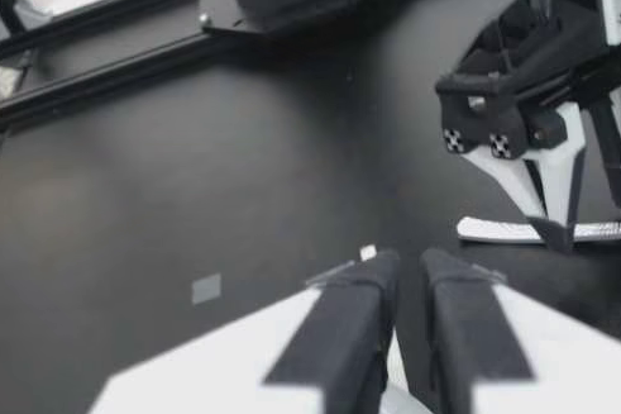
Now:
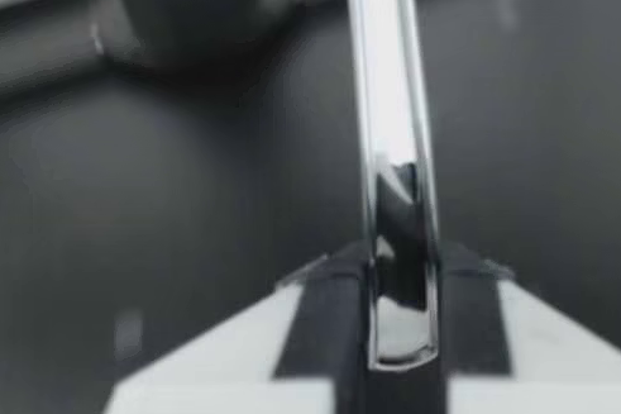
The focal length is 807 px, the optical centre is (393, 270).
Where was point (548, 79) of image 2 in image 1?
out of view
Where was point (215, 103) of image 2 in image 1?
[311, 60]
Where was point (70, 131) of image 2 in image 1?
[168, 94]
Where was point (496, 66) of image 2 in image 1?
hidden
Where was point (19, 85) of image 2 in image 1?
[125, 59]
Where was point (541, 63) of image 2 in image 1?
out of view
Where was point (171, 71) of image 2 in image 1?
[270, 37]
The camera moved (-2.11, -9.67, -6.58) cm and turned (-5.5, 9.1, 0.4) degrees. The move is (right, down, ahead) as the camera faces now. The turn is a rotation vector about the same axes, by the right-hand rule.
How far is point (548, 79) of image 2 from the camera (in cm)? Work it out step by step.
Match in image 1: out of view, so can't triangulate
Estimated depth ≈ 68.2 cm
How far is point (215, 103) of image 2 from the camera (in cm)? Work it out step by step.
Match in image 1: (311, 60)
Lens distortion: small
Corrected for the turn = (311, 60) rotated by (5.5, -9.1, -0.4) degrees = (172, -32)
Shift in y = -32 − 103 = -135 px
Pixels from centre = -32 − 270 = -302 px
Depth = (focal length × move down − pixels from centre × move ahead) ÷ shift = (807 × (-9.67) − (-302) × (-6.58)) ÷ (-135) = (-7803.69 − 1987.16) ÷ (-135) = -9790.85 ÷ (-135) = 72.5 cm
